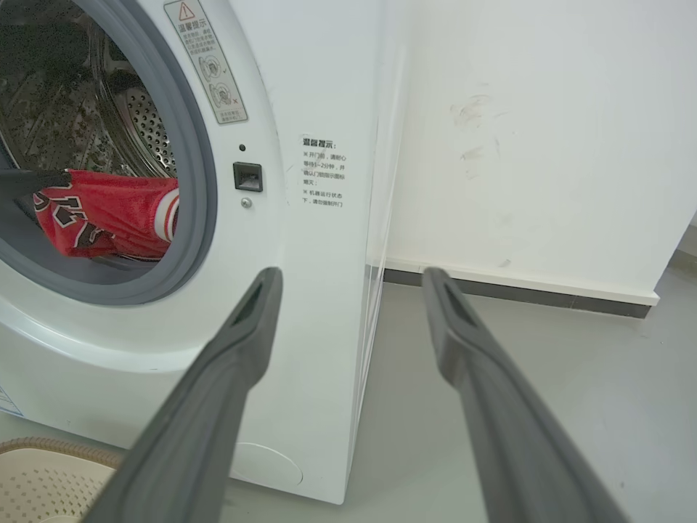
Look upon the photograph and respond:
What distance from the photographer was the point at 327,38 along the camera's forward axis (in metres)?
0.20

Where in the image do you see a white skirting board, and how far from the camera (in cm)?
(538, 285), 91.0 cm

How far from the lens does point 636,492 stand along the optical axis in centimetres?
54.6

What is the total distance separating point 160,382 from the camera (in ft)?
1.36

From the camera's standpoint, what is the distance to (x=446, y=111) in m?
0.77

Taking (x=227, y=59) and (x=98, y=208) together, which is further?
(x=98, y=208)

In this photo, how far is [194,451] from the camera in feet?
0.20

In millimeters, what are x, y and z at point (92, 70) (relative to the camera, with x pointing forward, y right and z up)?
(640, -476, 356)

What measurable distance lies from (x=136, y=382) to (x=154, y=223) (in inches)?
7.91

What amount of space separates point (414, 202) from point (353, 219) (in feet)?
2.16

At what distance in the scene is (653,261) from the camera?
845 millimetres

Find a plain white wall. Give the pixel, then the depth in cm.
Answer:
(575,87), 70.1 cm

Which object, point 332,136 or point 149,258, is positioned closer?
point 332,136

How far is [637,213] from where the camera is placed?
796 mm

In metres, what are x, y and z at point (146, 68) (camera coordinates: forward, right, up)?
(0.248, -0.144, 0.138)

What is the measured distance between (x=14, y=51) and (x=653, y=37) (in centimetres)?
102.7

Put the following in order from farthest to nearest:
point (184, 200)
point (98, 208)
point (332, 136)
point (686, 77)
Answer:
1. point (686, 77)
2. point (98, 208)
3. point (184, 200)
4. point (332, 136)

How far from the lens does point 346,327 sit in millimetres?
316
